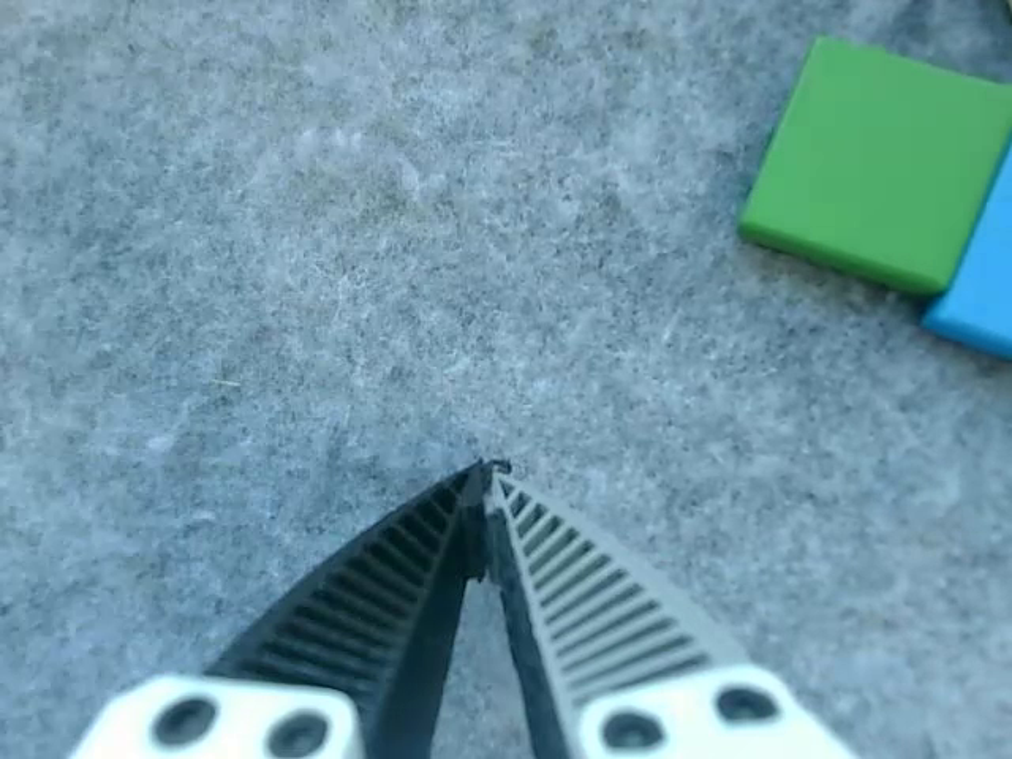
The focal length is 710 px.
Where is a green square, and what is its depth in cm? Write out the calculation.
Location: (887, 146)
Edges: (844, 270), (913, 61)
Span in pixels = √((913 - 844)² + (270 - 61)²) = 220 px
True span ≈ 3.6 cm
Depth = focal length · true span / span in pixels = 710 · 3.6 / 220 = 11.6 cm
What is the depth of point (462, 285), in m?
0.14
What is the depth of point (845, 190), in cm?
11.9
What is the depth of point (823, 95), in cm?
12.1
